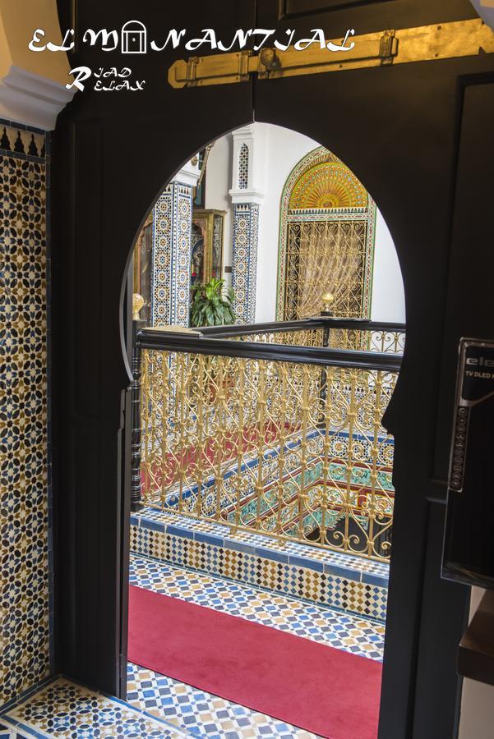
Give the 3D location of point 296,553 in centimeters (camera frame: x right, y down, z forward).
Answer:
(27, 99, 355)

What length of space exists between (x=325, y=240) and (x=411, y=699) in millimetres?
8045

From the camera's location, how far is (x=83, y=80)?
2.30 m

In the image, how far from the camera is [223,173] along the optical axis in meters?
10.1

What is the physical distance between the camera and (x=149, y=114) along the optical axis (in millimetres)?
2191

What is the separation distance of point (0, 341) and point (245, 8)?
135 cm

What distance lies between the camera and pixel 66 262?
2434 mm

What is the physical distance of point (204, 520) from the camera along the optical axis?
13.2ft

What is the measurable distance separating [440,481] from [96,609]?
4.73 ft

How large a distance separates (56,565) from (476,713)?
1.86 meters

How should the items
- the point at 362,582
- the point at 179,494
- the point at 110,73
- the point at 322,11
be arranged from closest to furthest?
the point at 322,11 → the point at 110,73 → the point at 362,582 → the point at 179,494

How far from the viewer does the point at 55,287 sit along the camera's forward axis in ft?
8.11

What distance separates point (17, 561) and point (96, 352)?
829 mm

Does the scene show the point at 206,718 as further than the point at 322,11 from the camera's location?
Yes

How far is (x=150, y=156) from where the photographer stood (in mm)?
2207

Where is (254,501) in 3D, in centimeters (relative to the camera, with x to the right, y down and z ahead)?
(6, 114, 573)

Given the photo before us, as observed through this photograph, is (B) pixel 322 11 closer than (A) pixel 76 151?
Yes

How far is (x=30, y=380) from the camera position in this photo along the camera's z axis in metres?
2.43

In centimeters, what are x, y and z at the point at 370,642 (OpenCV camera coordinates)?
(58, 128, 308)

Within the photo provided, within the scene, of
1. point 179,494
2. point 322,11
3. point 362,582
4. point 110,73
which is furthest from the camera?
point 179,494

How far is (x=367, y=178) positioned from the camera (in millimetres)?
1864

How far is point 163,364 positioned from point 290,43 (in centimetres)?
251

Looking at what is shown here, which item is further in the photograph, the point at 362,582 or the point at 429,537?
the point at 362,582
